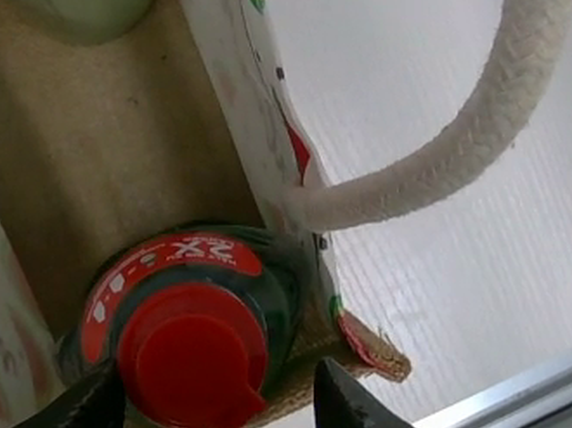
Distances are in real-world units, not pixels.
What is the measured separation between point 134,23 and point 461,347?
0.23 metres

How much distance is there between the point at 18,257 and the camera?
12.27 inches

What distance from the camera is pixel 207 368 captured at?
0.13 meters

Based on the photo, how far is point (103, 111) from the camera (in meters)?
0.32

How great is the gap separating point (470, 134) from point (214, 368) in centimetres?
6.2

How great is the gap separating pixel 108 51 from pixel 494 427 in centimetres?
27.5

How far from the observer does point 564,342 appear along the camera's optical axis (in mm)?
359

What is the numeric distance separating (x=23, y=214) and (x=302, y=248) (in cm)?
16.6

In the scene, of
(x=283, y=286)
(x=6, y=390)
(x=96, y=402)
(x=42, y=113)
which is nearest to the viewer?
(x=96, y=402)

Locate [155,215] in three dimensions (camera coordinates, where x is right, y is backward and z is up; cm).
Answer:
(-6.2, -32.1, -0.1)

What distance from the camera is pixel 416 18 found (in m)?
0.34

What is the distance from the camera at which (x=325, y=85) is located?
337 mm

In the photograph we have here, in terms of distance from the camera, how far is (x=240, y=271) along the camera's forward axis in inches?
6.51

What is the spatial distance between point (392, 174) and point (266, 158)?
145mm

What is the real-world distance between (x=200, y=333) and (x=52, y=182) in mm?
212

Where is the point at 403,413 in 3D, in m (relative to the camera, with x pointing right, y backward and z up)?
(0.060, -0.347, -0.103)

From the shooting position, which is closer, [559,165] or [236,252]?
[236,252]

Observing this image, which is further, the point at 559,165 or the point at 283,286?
the point at 559,165

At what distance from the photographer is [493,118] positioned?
0.355 ft

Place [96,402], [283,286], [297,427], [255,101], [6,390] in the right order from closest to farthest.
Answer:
[96,402]
[283,286]
[6,390]
[255,101]
[297,427]

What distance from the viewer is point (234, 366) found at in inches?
5.01

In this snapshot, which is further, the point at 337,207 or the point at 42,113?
the point at 42,113

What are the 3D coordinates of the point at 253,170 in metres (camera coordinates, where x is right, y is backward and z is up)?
(-0.015, -0.310, 0.019)
